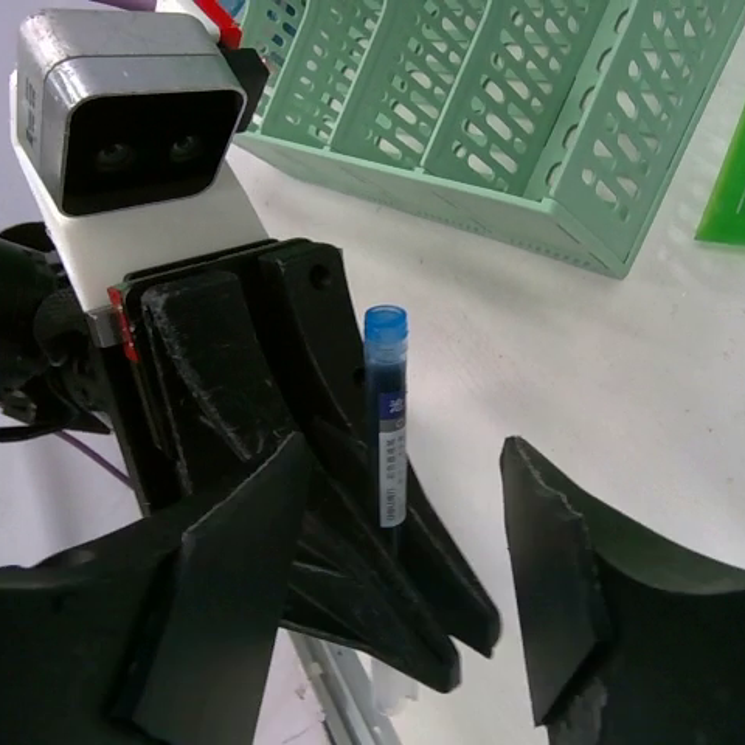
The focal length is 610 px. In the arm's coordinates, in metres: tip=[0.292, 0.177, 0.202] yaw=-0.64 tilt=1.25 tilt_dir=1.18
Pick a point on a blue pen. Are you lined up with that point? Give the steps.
Blue pen: at (387, 325)
Where the gripper would land if it went straight down: (404, 449)
Gap right in the picture ≈ 0.013 m (measured in the arm's xy plane; from this camera angle, the point appears left of the landing spot)
Gap up in the picture ≈ 0.023 m
Picture right, in the arm's axes = (cos(yaw), sin(yaw)) = (cos(-0.64), sin(-0.64)) = (0.802, -0.597)
Picture up, in the arm's axes = (-sin(yaw), cos(yaw)) = (0.597, 0.802)
Move = gap right × picture right + gap up × picture up = 0.013 × (0.802, -0.597) + 0.023 × (0.597, 0.802) = (0.024, 0.011) m
New position = tip + move = (0.292, 0.177) + (0.024, 0.011) = (0.316, 0.188) m
Distance to move = √(0.024² + 0.011²) = 0.026 m
Lined up (within 0.02 m)? 0.026 ≥ 0.02, so no
